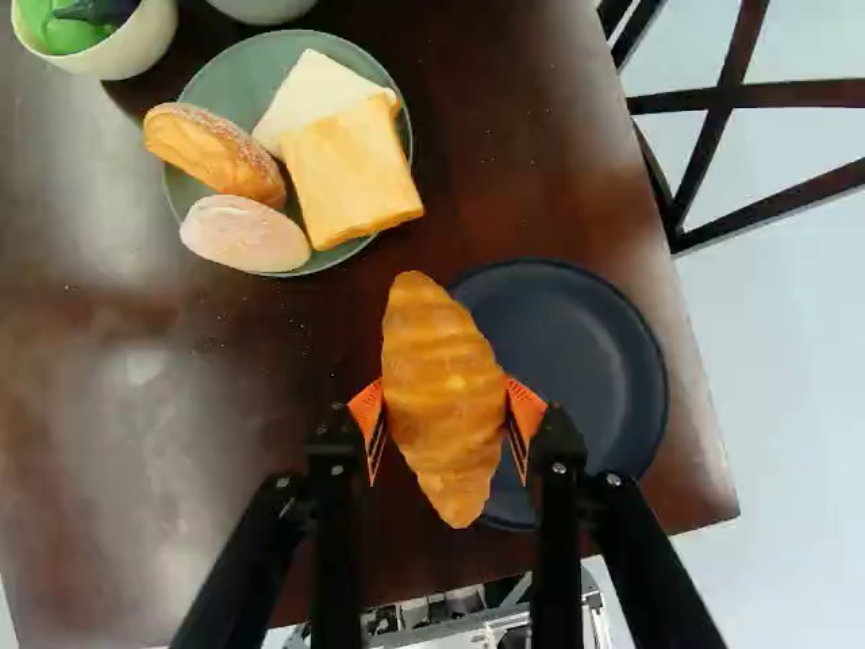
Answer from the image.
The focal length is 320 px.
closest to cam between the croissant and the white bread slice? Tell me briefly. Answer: The croissant.
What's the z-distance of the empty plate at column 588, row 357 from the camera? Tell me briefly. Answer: The camera is 0.322 m from the empty plate at column 588, row 357.
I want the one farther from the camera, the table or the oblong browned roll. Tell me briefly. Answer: the table
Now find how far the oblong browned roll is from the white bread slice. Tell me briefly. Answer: Roughly 0.114 m.
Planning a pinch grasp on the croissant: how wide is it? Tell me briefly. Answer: Around 0.061 m, I'd say.
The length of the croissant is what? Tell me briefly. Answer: It comes to about 0.126 m.
